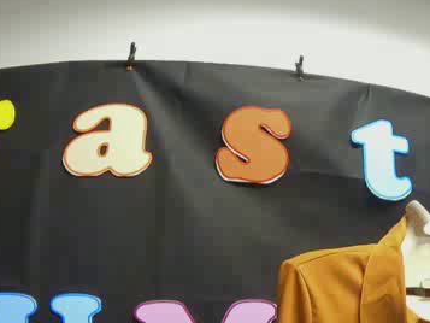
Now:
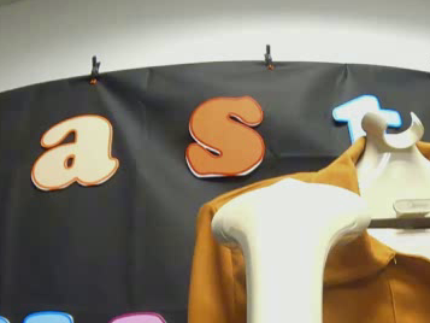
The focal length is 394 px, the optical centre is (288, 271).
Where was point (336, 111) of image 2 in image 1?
[355, 133]
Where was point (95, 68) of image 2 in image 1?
[132, 54]
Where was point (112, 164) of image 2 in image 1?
[146, 158]
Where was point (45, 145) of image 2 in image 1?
[77, 129]
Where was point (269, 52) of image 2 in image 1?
[301, 63]
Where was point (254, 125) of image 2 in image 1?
[282, 138]
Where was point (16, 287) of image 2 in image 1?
[42, 268]
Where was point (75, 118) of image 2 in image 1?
[109, 105]
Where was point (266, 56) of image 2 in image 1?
[298, 66]
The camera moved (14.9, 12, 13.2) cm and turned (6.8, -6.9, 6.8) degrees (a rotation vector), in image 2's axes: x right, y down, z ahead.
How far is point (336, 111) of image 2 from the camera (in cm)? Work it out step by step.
Same point in image 1: (355, 133)
Lens distortion: too large to triangulate
Depth by eye ≈ 101.7 cm
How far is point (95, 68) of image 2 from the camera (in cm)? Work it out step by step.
Same point in image 1: (132, 54)
Lens distortion: too large to triangulate
Depth by eye ≈ 90.7 cm
